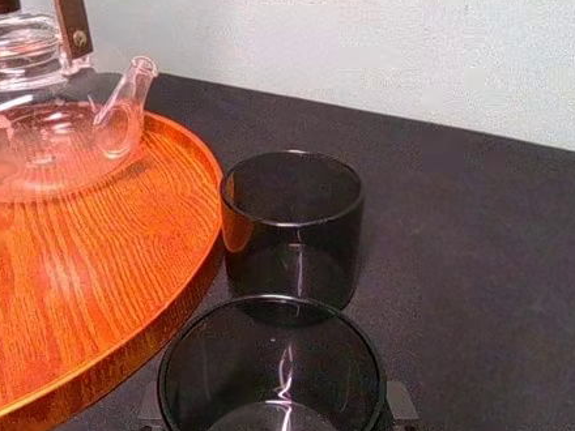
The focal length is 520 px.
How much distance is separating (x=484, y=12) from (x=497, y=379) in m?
0.275

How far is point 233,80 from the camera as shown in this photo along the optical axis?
1.675 ft

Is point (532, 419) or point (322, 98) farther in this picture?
point (322, 98)

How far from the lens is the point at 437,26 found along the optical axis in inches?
15.69

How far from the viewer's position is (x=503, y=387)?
0.210m

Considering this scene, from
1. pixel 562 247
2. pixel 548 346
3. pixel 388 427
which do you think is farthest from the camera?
pixel 562 247

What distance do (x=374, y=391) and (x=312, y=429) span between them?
0.032 m

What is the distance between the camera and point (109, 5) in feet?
1.781

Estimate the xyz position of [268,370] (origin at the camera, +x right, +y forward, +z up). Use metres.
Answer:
(-0.007, 0.192, -0.059)

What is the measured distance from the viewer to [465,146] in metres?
0.389

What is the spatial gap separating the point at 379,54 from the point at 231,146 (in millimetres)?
145

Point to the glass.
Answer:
(271, 365)

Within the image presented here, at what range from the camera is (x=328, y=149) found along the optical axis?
1.273 feet

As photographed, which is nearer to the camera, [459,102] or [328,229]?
[328,229]

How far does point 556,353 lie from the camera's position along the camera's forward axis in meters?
0.225

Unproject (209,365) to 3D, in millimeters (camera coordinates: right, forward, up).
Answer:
(-28, 182, -54)

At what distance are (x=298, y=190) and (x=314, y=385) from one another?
0.357 ft

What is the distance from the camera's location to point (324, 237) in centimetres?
21.9
